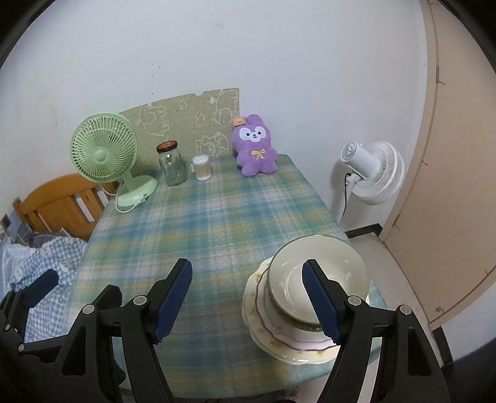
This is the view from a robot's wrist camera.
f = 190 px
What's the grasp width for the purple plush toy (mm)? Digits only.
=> 118
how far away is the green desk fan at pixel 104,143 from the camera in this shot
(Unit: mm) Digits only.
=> 368
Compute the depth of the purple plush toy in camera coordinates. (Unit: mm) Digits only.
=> 587
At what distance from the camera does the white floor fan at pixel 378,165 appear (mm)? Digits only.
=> 616
